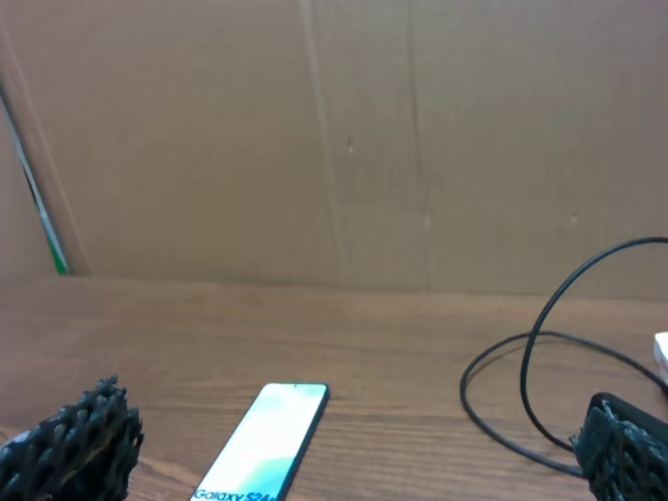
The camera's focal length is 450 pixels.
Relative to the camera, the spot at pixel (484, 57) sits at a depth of 52 cm.
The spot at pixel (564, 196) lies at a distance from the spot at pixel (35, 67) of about 92 cm.
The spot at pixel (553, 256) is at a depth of 57 cm.
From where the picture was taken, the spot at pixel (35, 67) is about 85 cm away.
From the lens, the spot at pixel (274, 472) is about 37 cm away.
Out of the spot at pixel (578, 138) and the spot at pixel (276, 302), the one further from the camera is the spot at pixel (276, 302).
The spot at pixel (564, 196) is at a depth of 54 cm.
